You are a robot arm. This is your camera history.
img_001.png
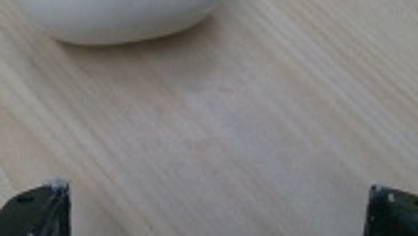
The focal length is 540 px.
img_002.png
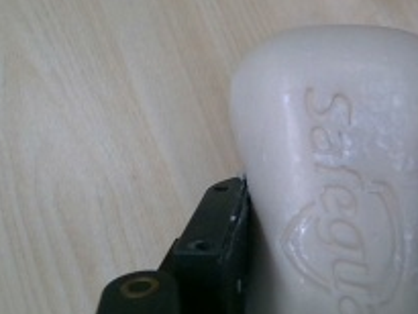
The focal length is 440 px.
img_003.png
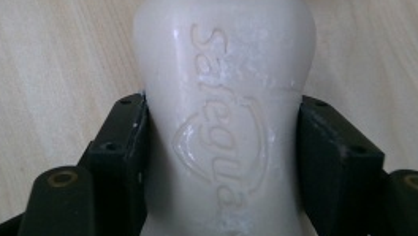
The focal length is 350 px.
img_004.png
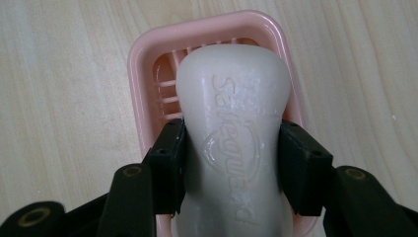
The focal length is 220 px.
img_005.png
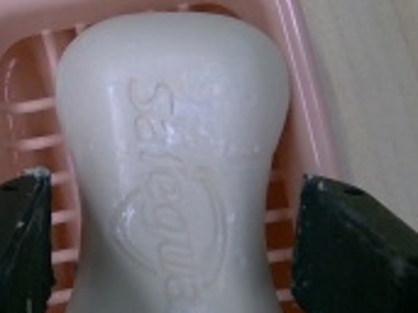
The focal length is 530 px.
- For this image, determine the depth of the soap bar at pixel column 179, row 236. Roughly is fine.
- ~0.10 m.
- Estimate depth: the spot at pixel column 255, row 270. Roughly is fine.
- ~0.10 m.
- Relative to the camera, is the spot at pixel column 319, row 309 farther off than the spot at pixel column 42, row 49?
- No.
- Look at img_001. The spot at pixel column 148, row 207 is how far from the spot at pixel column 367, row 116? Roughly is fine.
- ~0.06 m.
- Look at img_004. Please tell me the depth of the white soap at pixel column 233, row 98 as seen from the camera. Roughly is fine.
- ~0.08 m.
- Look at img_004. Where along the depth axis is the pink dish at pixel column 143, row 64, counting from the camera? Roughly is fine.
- ~0.11 m.
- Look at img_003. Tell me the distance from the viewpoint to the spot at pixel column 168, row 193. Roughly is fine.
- ~0.08 m.
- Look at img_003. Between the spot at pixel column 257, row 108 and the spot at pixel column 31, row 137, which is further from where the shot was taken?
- The spot at pixel column 31, row 137.
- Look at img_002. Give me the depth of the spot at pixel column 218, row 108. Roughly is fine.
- ~0.16 m.
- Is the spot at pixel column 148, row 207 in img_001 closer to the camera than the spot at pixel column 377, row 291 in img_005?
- No.
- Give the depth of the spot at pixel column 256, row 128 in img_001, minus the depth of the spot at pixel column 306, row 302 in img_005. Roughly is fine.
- 0.04 m.
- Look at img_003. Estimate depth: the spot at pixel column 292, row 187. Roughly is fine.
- ~0.08 m.
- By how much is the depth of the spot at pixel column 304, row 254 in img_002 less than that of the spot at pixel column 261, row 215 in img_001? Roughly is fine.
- 0.06 m.
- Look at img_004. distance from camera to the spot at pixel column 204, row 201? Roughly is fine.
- ~0.08 m.
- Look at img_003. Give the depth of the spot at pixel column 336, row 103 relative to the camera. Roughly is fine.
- ~0.16 m.
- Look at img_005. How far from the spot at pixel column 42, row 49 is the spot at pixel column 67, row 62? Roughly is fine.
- ~0.02 m.
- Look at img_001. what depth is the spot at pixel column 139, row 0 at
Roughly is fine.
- ~0.12 m.
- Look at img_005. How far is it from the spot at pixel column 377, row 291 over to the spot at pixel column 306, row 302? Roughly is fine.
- ~0.02 m.
